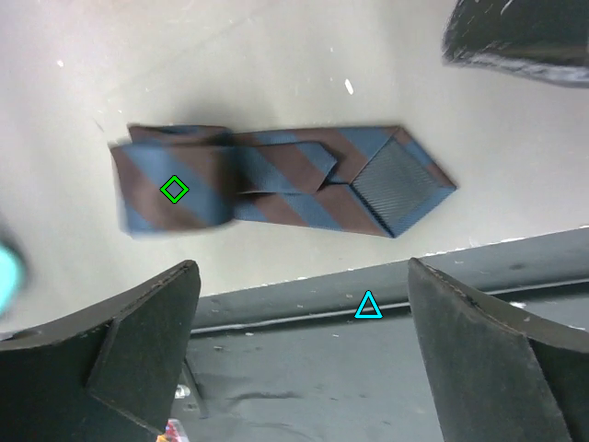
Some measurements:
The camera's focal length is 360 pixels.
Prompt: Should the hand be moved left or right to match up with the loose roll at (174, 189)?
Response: Left.

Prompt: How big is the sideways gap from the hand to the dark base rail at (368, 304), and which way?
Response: 5.1 centimeters to the right.

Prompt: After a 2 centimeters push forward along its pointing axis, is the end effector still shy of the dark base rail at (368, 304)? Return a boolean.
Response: True

